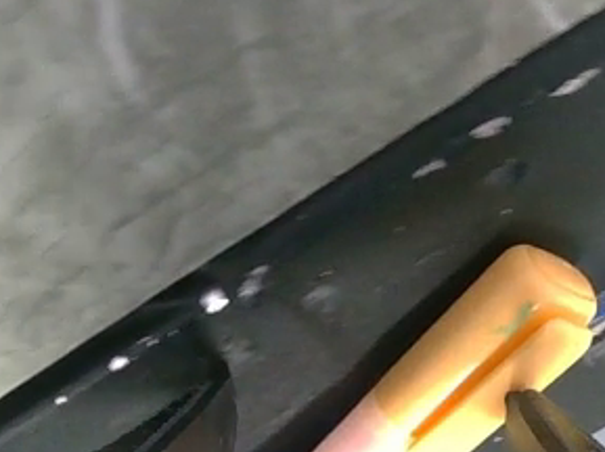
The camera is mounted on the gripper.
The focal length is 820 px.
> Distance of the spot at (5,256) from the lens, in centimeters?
about 11.8 centimeters
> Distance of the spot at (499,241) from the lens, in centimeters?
about 14.2 centimeters
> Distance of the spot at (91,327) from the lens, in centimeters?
about 13.3 centimeters
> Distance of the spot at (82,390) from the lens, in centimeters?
about 14.3 centimeters
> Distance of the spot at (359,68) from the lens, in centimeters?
about 10.9 centimeters
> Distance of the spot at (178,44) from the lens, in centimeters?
about 10.1 centimeters
